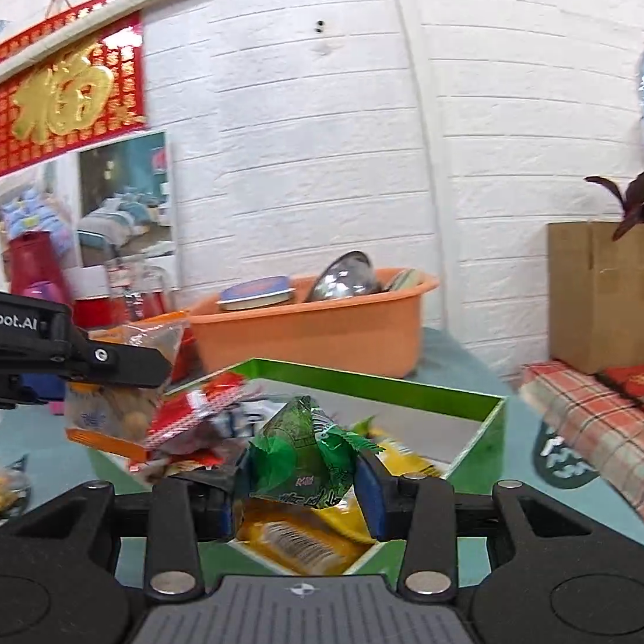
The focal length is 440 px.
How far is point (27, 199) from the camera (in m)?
0.672
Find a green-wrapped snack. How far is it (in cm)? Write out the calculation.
Pixel: (302, 460)
Edges: (262, 430), (345, 494)
Apparent span = sqrt((345 - 262)^2 + (494 - 430)^2) = 105 px
Real span: about 3.3 cm
Distance from the camera = focal length * real span / apparent span = 440 * 3.3 / 105 = 13.8 cm
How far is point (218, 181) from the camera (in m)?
0.684
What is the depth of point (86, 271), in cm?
70.7
